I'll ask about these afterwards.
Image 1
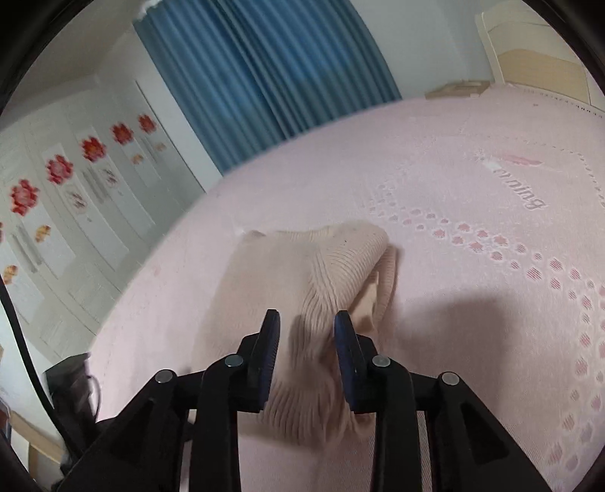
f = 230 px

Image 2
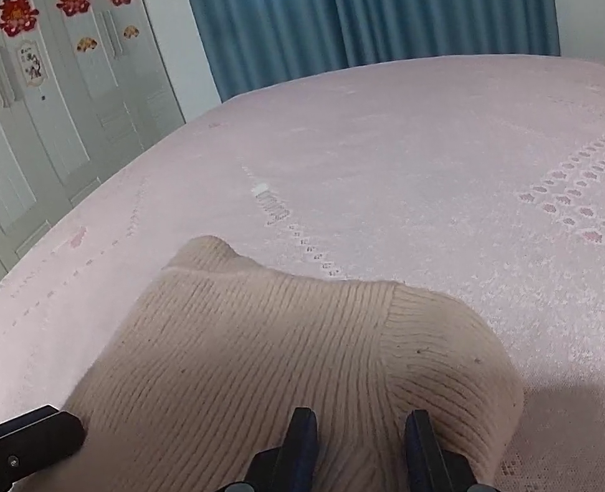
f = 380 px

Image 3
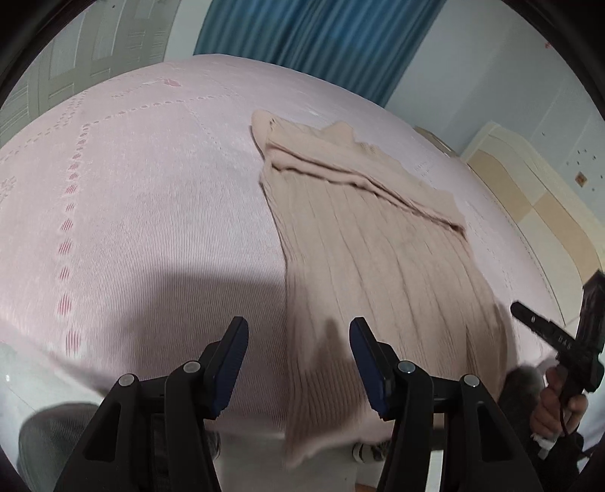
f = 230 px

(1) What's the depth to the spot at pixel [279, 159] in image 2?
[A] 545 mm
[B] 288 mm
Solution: A
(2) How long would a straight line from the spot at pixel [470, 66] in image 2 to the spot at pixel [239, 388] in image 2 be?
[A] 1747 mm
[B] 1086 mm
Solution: B
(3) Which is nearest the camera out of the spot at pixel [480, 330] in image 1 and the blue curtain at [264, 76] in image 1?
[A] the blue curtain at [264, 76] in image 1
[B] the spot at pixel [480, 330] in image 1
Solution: B
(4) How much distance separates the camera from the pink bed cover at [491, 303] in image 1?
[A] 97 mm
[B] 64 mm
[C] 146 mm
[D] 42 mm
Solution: C
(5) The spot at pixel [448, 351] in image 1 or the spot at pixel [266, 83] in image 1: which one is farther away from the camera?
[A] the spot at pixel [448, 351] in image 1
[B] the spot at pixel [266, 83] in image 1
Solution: B
